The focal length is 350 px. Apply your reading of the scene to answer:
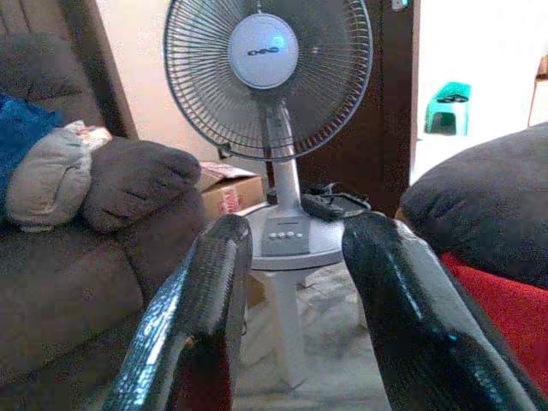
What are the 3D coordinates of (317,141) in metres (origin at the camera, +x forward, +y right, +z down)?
(0.637, 0.075, -0.113)

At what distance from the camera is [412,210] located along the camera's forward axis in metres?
0.484

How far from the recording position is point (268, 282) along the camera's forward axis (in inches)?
29.14

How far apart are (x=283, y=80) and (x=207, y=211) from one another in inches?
21.64

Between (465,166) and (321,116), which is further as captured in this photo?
(321,116)

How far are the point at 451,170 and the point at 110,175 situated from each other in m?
0.711

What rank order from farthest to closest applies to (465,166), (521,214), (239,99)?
(239,99) > (465,166) > (521,214)

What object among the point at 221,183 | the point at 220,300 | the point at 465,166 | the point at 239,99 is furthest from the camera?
the point at 221,183

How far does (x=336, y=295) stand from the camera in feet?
3.679

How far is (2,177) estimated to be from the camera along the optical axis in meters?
0.733

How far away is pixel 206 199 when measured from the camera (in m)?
0.992

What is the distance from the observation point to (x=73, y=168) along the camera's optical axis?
0.803 meters

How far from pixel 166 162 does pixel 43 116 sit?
33.0cm

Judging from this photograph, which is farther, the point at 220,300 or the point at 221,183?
the point at 221,183

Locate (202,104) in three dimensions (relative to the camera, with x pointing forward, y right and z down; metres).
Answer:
(0.613, -0.131, -0.174)

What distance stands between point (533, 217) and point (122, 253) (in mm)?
778

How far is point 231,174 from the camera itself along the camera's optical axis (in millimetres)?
1036

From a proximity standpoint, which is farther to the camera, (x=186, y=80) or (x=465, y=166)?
(x=186, y=80)

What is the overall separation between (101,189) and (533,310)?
0.802 metres

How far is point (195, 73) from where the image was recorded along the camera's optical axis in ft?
1.972

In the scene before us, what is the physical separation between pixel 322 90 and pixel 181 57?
250 mm

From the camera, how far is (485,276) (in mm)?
394

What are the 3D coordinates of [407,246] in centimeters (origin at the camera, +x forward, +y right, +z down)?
(7.3, 2.8, 0.9)
